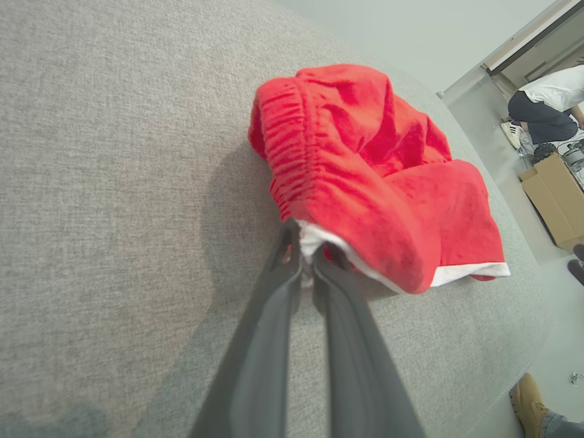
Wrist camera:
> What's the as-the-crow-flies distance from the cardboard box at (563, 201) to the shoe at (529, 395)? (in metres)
1.692m.
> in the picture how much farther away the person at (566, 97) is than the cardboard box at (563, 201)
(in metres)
0.413m.
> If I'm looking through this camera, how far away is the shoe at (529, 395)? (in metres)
0.819m.
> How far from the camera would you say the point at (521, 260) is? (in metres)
0.414m.
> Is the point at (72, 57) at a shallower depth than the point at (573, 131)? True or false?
True.
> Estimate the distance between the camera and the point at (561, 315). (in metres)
1.442m.
